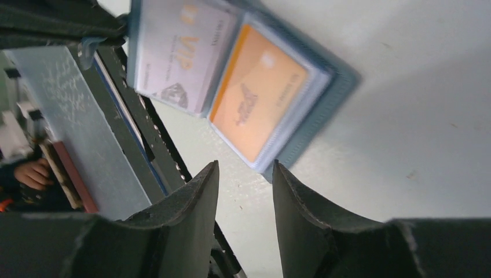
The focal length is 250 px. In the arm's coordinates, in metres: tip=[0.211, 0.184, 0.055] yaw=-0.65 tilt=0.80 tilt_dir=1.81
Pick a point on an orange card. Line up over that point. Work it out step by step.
Orange card: at (264, 76)
Spot straight below the gripper: (276, 146)
Gap right in the image ≈ -0.010 m
Gap up in the image ≈ 0.048 m
Image right, in the arm's axes = (cos(yaw), sin(yaw)) = (cos(-0.65), sin(-0.65)) = (0.796, -0.605)
Image up, in the arm's axes = (-sin(yaw), cos(yaw)) = (0.605, 0.796)
Move = gap right · image right + gap up · image up = -0.010 · (0.796, -0.605) + 0.048 · (0.605, 0.796) = (0.021, 0.044) m
Target = tip + move = (0.211, 0.184) + (0.021, 0.044) = (0.232, 0.228) m
Distance to move = √(0.021² + 0.044²) = 0.049 m
Lined up already (within 0.02 m)? 0.049 ≥ 0.02, so no
